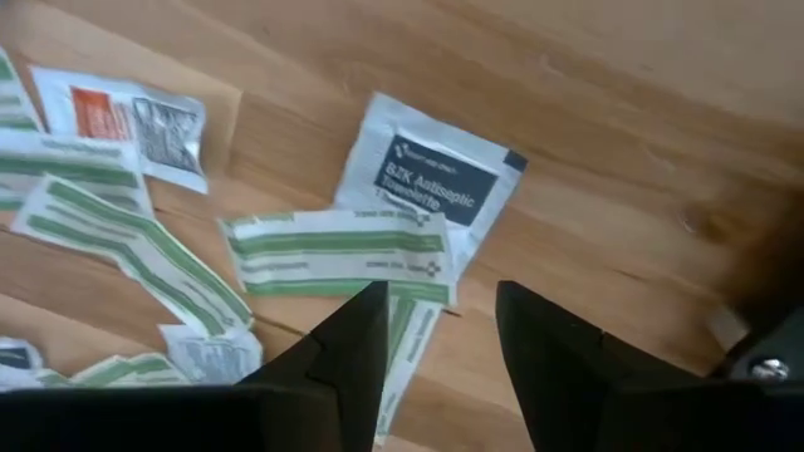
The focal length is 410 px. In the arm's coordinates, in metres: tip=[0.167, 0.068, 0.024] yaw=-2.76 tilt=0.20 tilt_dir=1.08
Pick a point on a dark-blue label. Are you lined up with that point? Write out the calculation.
Dark-blue label: at (431, 180)
Spot straight below the gripper: (457, 236)
Offset right in the picture ~ -0.009 m
Offset up in the picture ~ 0.020 m
Picture right, in the arm's axes = (cos(yaw), sin(yaw)) = (cos(-2.76), sin(-2.76)) = (-0.928, -0.372)
Picture up, in the arm's axes = (-sin(yaw), cos(yaw)) = (0.372, -0.928)
Move = offset right * picture right + offset up * picture up = -0.009 * (-0.928, -0.372) + 0.020 * (0.372, -0.928) = (0.016, -0.015) m
Target = tip + move = (0.167, 0.068) + (0.016, -0.015) = (0.183, 0.053) m
Distance to move = sqrt(0.016**2 + (-0.015)**2) = 0.022 m
Lined up (within 0.02 m)? 0.022 >= 0.02, so no
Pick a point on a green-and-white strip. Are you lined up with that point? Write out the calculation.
Green-and-white strip: at (65, 217)
Spot straight below the gripper: (457, 236)
Offset right in the picture ~ -0.149 m
Offset up in the picture ~ -0.002 m
Picture right, in the arm's axes = (cos(yaw), sin(yaw)) = (cos(-2.76), sin(-2.76)) = (-0.928, -0.372)
Picture up, in the arm's axes = (-sin(yaw), cos(yaw)) = (0.372, -0.928)
Move = offset right * picture right + offset up * picture up = -0.149 * (-0.928, -0.372) + (-0.002) * (0.372, -0.928) = (0.138, 0.057) m
Target = tip + move = (0.167, 0.068) + (0.138, 0.057) = (0.305, 0.125) m
Distance to move = sqrt(0.138**2 + 0.057**2) = 0.149 m
Lined up (within 0.02 m)? 0.149 >= 0.02, so no
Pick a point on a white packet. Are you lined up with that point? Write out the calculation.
White packet: at (98, 107)
Spot straight below the gripper: (457, 236)
Offset right in the picture ~ -0.120 m
Offset up in the picture ~ 0.040 m
Picture right, in the arm's axes = (cos(yaw), sin(yaw)) = (cos(-2.76), sin(-2.76)) = (-0.928, -0.372)
Picture up, in the arm's axes = (-sin(yaw), cos(yaw)) = (0.372, -0.928)
Move = offset right * picture right + offset up * picture up = -0.120 * (-0.928, -0.372) + 0.040 * (0.372, -0.928) = (0.126, 0.008) m
Target = tip + move = (0.167, 0.068) + (0.126, 0.008) = (0.293, 0.076) m
Distance to move = sqrt(0.126**2 + 0.008**2) = 0.126 m
Lined up (within 0.02 m)? 0.126 >= 0.02, so no
